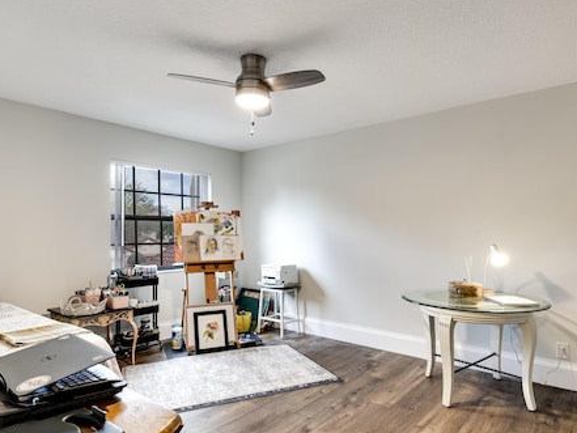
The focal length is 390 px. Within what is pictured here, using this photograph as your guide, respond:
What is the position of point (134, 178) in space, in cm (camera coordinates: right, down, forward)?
(-176, -43, 455)

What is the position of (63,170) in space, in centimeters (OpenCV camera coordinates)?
(-219, -44, 389)

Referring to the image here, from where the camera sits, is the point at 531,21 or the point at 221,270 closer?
the point at 531,21

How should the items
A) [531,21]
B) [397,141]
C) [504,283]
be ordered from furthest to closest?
1. [397,141]
2. [504,283]
3. [531,21]

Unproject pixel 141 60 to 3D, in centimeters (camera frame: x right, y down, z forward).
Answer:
(-100, -106, 276)

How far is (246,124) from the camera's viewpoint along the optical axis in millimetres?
4278

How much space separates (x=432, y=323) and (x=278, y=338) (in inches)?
74.7

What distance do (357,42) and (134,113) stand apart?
7.88 ft

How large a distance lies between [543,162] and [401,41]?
67.0 inches

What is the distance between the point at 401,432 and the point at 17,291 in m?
3.40

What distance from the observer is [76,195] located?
13.0 ft

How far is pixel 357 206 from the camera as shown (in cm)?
437

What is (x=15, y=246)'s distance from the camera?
3.56 m

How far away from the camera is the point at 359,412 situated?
2.68 metres

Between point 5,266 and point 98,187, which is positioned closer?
point 5,266

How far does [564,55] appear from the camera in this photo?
2622mm

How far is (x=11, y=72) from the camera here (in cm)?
296

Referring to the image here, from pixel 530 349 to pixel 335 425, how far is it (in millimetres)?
1450

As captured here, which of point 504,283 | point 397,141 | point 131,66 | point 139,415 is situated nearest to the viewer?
point 139,415

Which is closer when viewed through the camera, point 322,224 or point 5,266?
point 5,266

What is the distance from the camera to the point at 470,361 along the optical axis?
11.5 feet

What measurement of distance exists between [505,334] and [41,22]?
4009 mm

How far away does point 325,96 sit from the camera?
3.42m
